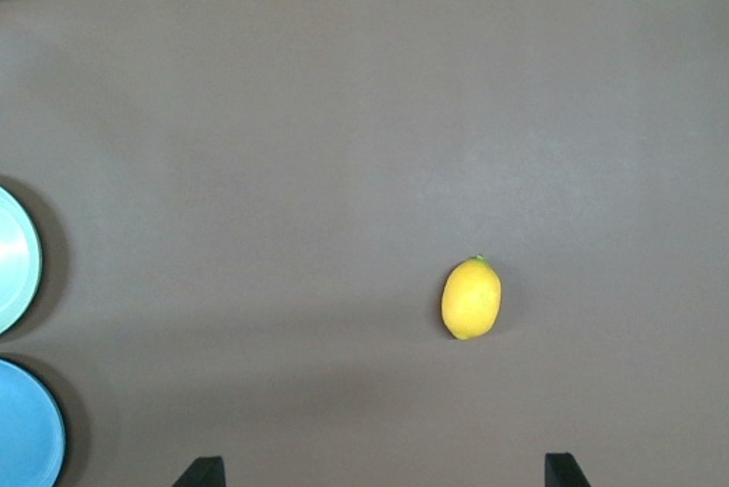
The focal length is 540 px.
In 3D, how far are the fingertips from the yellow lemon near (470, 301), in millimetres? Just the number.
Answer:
409
